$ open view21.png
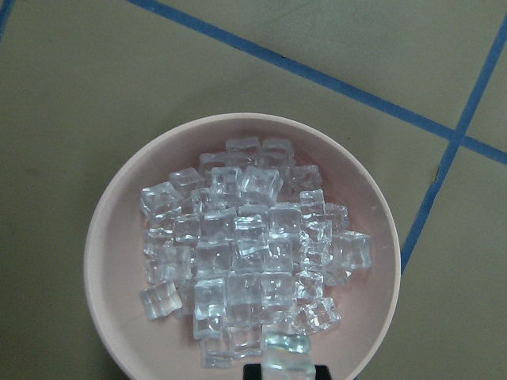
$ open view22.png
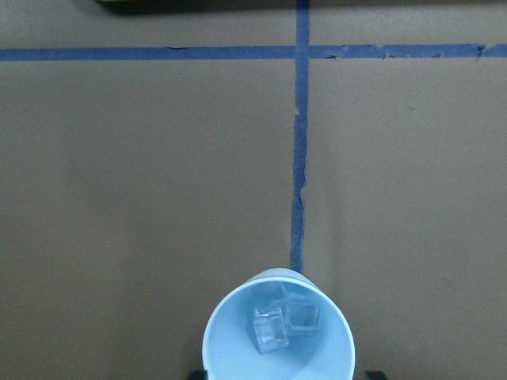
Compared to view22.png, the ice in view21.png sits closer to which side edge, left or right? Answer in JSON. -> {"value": "left"}
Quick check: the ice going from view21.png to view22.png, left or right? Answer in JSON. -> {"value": "right"}
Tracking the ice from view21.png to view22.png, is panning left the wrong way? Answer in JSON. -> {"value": "yes"}
